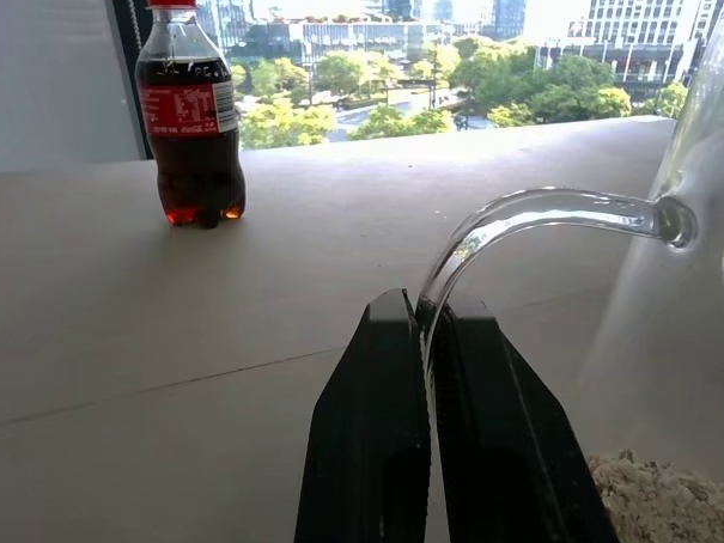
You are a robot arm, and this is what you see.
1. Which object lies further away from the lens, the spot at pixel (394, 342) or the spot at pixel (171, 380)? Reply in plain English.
The spot at pixel (171, 380).
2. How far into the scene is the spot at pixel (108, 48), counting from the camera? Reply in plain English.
It's about 62.9 cm away.
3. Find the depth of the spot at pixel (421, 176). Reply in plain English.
Close to 42.7 cm.
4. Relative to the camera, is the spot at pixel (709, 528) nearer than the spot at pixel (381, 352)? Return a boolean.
false
